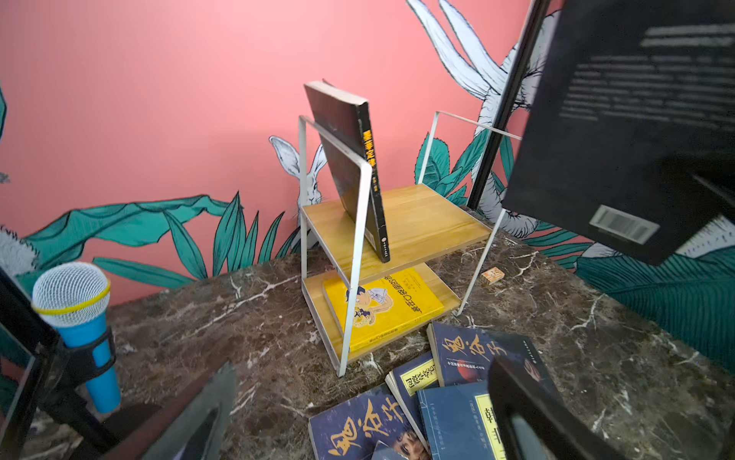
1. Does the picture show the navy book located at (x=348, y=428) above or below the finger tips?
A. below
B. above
A.
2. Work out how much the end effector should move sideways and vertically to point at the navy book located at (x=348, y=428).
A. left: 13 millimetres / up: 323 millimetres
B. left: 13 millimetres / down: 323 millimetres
B.
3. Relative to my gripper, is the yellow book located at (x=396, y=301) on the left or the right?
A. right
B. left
A.
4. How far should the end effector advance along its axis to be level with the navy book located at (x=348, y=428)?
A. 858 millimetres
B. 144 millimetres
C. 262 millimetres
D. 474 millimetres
B.
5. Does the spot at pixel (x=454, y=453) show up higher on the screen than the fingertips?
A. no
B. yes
A.
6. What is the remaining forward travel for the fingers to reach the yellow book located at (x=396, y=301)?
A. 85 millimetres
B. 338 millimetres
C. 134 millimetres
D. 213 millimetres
B.
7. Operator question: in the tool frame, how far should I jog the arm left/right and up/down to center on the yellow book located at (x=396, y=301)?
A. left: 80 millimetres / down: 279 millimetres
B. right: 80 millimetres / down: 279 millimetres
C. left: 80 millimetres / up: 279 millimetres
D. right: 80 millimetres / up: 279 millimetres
B.
